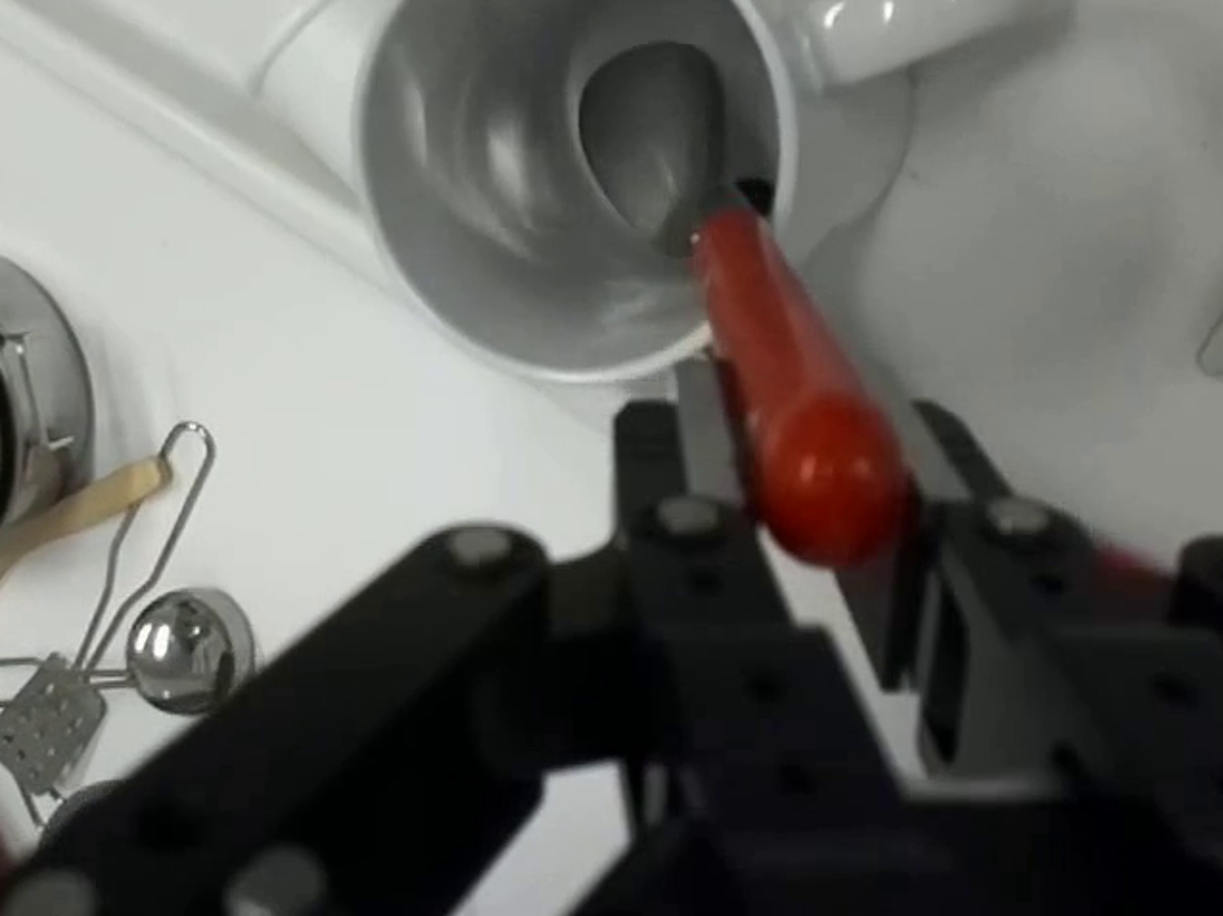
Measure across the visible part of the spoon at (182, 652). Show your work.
Real size: about 3.7 cm
Opposite edges: (127, 652), (253, 652)
Size in the image = 253 - 127 = 126 px
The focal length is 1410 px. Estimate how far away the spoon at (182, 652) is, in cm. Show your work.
Depth = focal length * real size / size in the image = 1410 * 3.7 / 126 = 41.4 cm
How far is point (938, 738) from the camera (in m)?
0.137
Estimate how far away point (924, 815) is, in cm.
9.2
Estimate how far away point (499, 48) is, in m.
0.282
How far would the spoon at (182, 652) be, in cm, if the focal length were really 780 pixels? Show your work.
Depth = focal length * real size / size in the image = 780 * 3.7 / 126 = 22.9 cm
